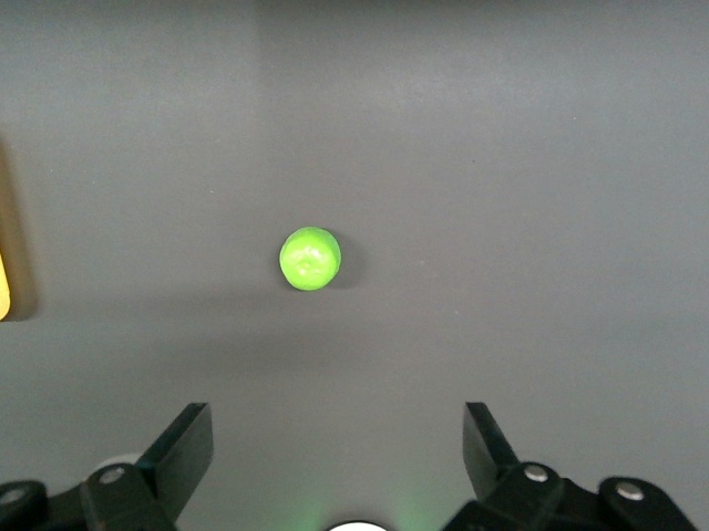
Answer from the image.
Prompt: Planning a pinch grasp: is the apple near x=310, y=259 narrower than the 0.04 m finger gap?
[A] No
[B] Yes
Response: [A] No

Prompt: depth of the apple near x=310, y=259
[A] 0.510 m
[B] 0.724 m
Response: [A] 0.510 m

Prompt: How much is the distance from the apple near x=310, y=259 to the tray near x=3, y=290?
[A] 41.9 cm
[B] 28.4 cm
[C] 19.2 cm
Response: [A] 41.9 cm

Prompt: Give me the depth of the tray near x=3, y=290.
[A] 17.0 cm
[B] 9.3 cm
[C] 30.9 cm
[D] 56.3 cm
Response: [D] 56.3 cm

